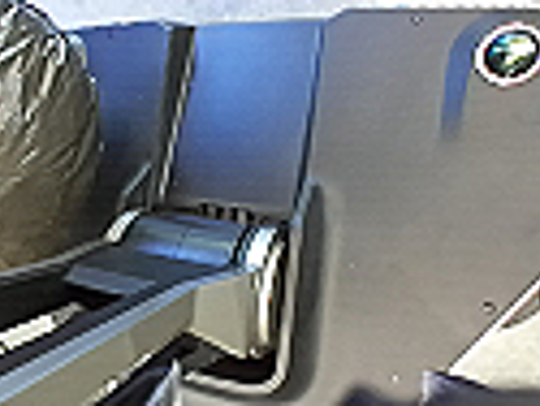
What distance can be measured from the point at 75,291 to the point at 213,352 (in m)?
0.114

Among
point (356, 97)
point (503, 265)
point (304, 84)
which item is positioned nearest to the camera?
point (503, 265)

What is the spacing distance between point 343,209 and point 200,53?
273 mm

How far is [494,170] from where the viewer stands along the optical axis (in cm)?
36.8

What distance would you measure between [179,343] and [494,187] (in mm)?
307

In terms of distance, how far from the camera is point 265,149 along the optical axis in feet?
1.474

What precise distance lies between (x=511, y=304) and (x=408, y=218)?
11.5 centimetres

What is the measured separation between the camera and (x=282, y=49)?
1.520 feet

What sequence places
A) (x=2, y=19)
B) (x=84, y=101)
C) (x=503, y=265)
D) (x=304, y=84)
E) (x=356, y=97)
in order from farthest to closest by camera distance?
(x=304, y=84) > (x=356, y=97) > (x=503, y=265) > (x=84, y=101) > (x=2, y=19)

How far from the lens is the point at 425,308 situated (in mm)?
377

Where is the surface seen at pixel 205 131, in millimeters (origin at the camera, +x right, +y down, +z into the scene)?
(-79, -87, 474)

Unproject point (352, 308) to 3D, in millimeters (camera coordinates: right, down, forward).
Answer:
(80, 104, 388)

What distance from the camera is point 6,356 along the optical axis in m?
0.159

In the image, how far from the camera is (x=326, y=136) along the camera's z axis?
40.6 cm

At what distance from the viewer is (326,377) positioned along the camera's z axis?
1.265 ft

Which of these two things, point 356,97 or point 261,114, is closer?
point 356,97

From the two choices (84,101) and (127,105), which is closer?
(84,101)

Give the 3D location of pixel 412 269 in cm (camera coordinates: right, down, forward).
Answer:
(13.6, 6.4, 38.2)

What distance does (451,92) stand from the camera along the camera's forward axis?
0.380 m

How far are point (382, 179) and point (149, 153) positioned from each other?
0.264m

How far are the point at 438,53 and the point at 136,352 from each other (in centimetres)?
36.9

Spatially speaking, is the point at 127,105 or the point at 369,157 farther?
the point at 127,105

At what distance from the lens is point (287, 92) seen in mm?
453
